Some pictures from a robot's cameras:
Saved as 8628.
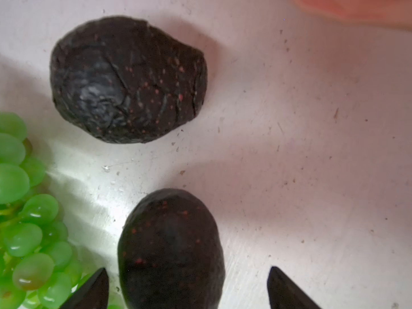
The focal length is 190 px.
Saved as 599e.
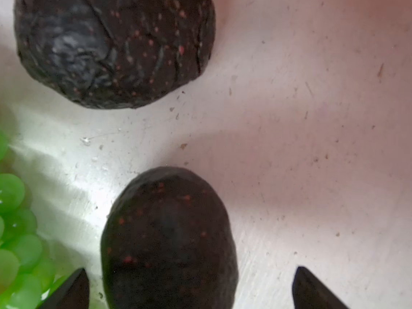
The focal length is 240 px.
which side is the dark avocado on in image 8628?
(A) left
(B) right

A

